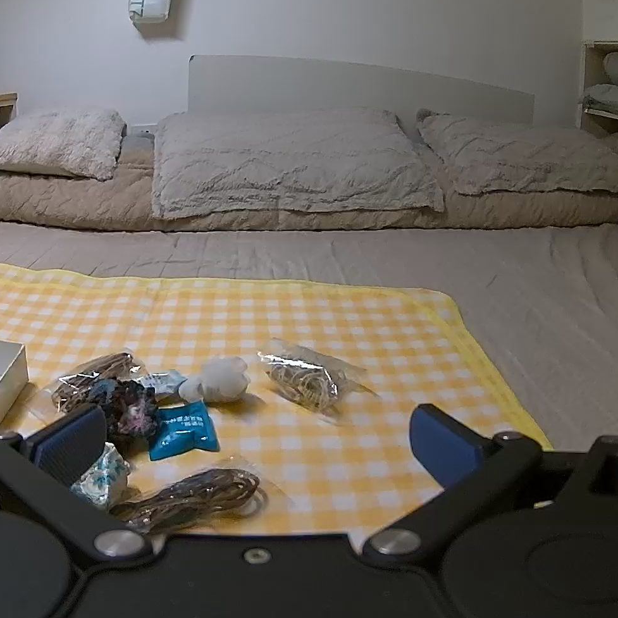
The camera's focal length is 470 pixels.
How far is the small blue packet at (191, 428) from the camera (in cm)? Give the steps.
True size ≈ 5.4 cm
Opposite edges: (157, 433), (213, 425)
Apparent size = √((213 - 157)² + (433 - 425)²) = 57 px
Depth = focal length · true size / apparent size = 470 · 5.4 / 57 = 44.5 cm
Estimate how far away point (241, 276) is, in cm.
81.4
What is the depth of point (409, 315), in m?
0.693
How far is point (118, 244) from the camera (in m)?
0.955
